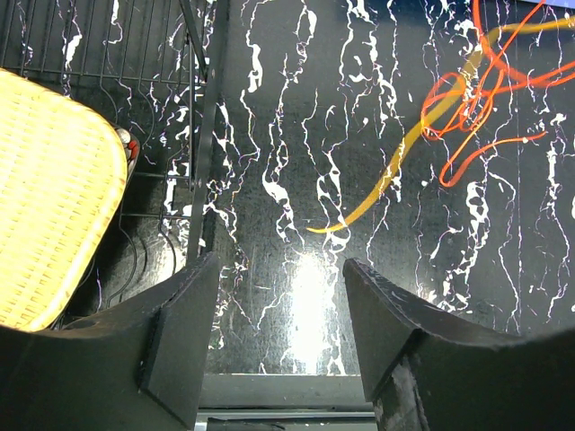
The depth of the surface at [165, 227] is 32.8cm.
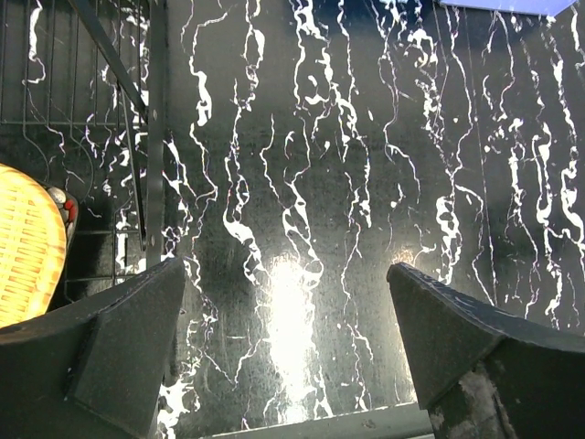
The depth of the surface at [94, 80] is 31.1cm.
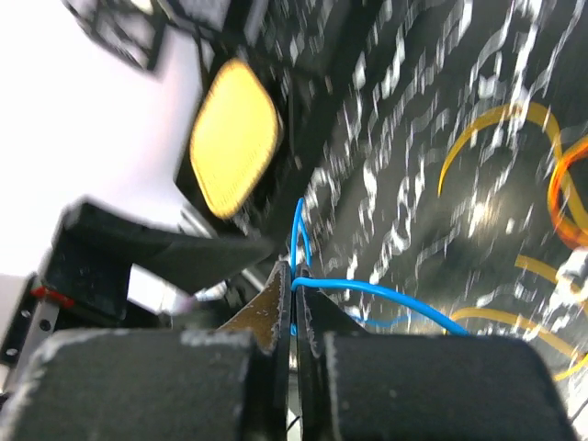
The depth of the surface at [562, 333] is 29.4cm.
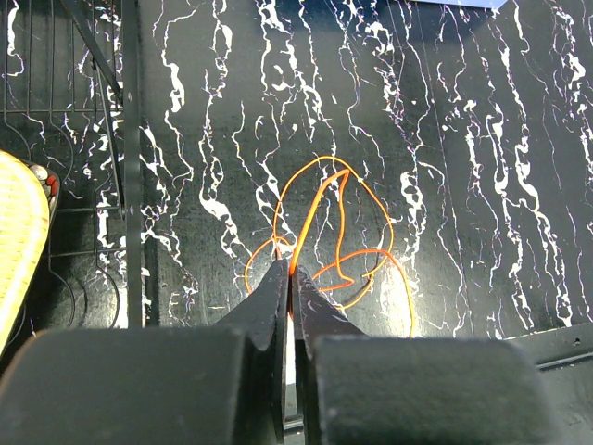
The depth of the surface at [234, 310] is 9.3cm.
